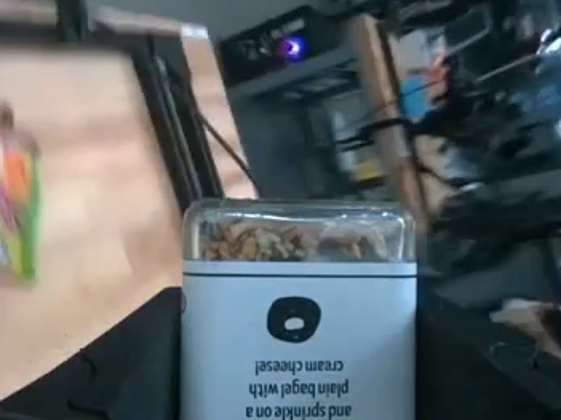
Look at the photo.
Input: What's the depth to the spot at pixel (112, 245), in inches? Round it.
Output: 19 inches
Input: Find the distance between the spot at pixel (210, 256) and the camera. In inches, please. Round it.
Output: 3 inches
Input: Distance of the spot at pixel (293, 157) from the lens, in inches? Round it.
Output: 95 inches
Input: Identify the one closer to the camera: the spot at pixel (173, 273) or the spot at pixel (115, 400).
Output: the spot at pixel (115, 400)
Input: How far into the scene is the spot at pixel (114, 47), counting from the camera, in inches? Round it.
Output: 21 inches
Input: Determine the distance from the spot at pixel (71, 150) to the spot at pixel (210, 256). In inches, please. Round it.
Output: 17 inches
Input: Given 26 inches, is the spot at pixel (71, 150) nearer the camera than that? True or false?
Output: true
